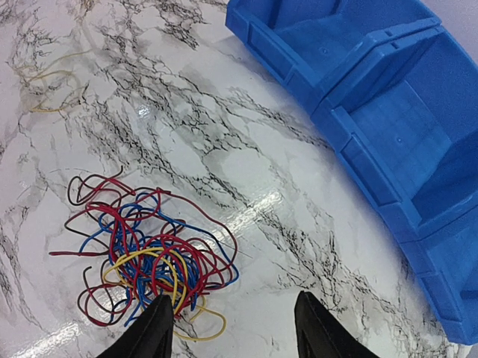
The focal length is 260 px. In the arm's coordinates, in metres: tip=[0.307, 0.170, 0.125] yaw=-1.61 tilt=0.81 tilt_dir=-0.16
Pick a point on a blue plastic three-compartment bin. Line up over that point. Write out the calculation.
Blue plastic three-compartment bin: at (346, 81)
Spot straight below the gripper: (216, 287)
Offset right in the image ≈ 0.099 m
Offset up in the image ≈ 0.156 m
Image right, in the arm's axes = (cos(yaw), sin(yaw)) = (cos(-1.61), sin(-1.61)) = (-0.039, -0.999)
Image up, in the arm's axes = (-sin(yaw), cos(yaw)) = (0.999, -0.039)
Move = offset right · image right + offset up · image up = 0.099 · (-0.039, -0.999) + 0.156 · (0.999, -0.039) = (0.152, -0.105) m
Target = tip + move = (0.307, 0.170) + (0.152, -0.105) = (0.459, 0.065) m
Distance to move = √(0.152² + (-0.105)²) = 0.185 m
Lined up before the move (within 0.02 m)? 0.185 ≥ 0.02, so no
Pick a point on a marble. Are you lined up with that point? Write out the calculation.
Marble: at (173, 104)
Spot straight below the gripper: (216, 287)
Offset right in the image ≈ -0.047 m
Offset up in the image ≈ 0.176 m
Image right, in the arm's axes = (cos(yaw), sin(yaw)) = (cos(-1.61), sin(-1.61)) = (-0.039, -0.999)
Image up, in the arm's axes = (-sin(yaw), cos(yaw)) = (0.999, -0.039)
Move = offset right · image right + offset up · image up = -0.047 · (-0.039, -0.999) + 0.176 · (0.999, -0.039) = (0.178, 0.040) m
Target = tip + move = (0.307, 0.170) + (0.178, 0.040) = (0.485, 0.210) m
Distance to move = √(0.178² + 0.040²) = 0.182 m
Lined up (within 0.02 m)? 0.182 ≥ 0.02, so no
